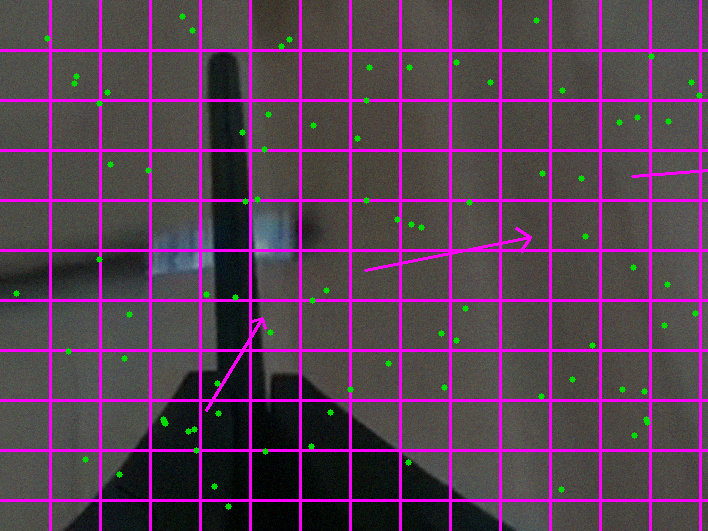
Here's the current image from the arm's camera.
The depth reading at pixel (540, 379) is 19 centimetres.
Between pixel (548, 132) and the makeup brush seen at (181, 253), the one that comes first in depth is the makeup brush seen at (181, 253).
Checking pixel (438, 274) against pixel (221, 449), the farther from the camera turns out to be pixel (438, 274).
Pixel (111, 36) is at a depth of 20 centimetres.
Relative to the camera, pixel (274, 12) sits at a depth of 21 centimetres.
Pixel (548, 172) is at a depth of 21 centimetres.
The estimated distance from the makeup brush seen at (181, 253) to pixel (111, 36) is 6 centimetres.
